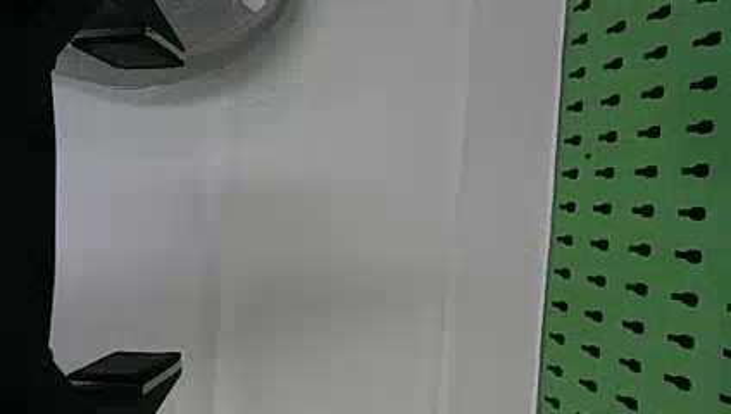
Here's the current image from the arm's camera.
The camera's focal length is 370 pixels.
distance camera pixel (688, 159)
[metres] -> about 0.434m
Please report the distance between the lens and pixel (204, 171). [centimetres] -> about 32.7cm
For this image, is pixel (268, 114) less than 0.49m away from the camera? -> yes
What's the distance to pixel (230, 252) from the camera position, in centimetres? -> about 34.1cm
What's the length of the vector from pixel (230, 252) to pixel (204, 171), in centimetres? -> about 7.6cm
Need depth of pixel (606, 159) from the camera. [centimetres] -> about 51.3cm
